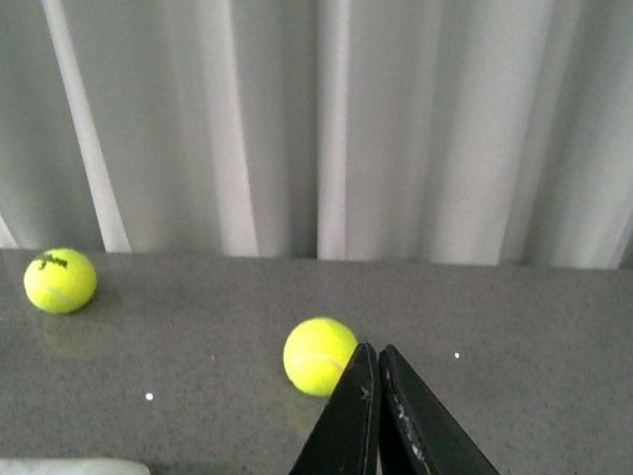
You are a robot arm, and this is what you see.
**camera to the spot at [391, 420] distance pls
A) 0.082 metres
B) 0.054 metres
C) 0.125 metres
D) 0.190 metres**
A

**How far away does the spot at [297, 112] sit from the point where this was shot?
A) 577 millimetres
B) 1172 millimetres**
A

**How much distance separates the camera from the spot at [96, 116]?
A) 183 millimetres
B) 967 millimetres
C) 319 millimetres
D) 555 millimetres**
D

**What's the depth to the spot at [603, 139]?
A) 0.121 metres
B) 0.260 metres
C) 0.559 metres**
C

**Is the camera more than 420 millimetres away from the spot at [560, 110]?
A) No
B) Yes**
B

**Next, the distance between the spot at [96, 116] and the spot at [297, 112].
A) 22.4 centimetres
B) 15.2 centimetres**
A

